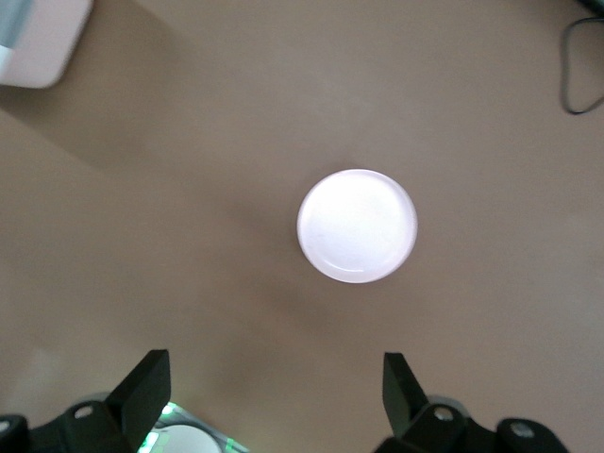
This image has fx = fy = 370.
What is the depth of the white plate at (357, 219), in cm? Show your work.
Actual size ≈ 19.0 cm
Edges: (297, 226), (416, 226)
Size in pixels = 416 − 297 = 119 px
Distance from the camera = focal length × actual size / size in pixels = 370 × 19.0 / 119 = 59.1 cm
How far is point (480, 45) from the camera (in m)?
0.539
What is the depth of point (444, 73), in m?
0.549
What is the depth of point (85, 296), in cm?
65.0
